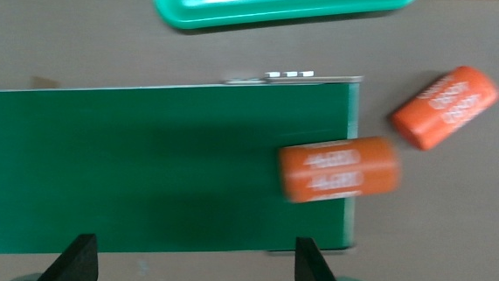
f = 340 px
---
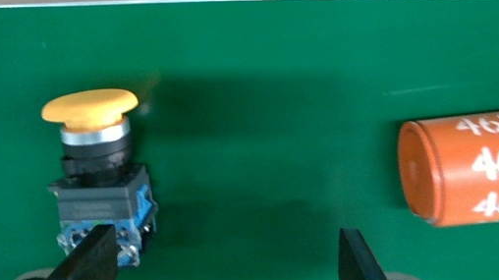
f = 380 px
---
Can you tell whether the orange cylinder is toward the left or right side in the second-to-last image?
Right.
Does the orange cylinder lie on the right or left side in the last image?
Right.
